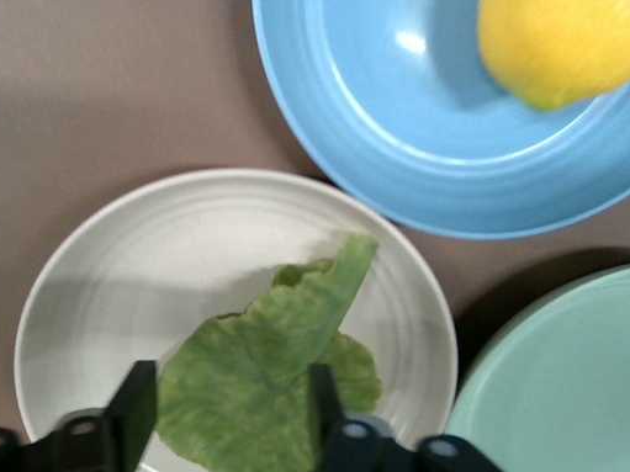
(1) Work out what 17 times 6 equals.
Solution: 102
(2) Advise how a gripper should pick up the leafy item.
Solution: Pinch it gently by its thicker stem end so it doesn't tear or crumple.
(3) How far must the end effector travel sideways and vertically to aim directly at the beige round plate at (x=109, y=277) in millimetres? Tell me briefly.
Solution: Approximately 57 mm to the left and 33 mm up.
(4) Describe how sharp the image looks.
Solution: Slightly blurry and soft
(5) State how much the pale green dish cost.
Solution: Can't tell its price from a photo
